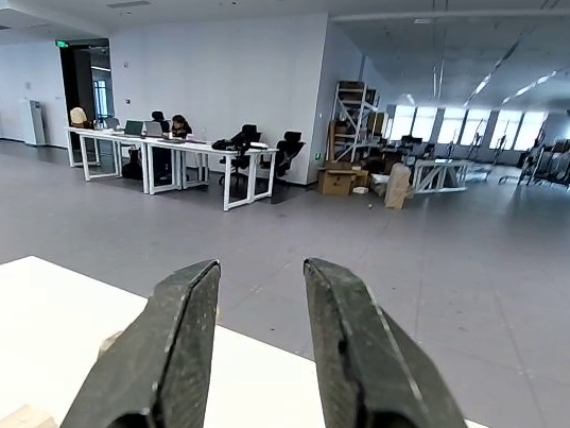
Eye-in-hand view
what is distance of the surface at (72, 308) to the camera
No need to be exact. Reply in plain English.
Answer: From the viewpoint of this photo, the surface at (72, 308) is 0.48m away.
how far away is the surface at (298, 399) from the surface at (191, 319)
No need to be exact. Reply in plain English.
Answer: From the surface at (191, 319) to the surface at (298, 399) it is 0.34m.
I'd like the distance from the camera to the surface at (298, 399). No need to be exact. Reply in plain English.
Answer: The camera is separated from the surface at (298, 399) by 0.35m.
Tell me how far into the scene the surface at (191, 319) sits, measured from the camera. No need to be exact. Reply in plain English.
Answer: Relative to the camera, the surface at (191, 319) sits at a depth of 0.07m.
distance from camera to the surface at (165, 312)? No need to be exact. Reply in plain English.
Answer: Relative to the camera, the surface at (165, 312) sits at a depth of 0.07m.
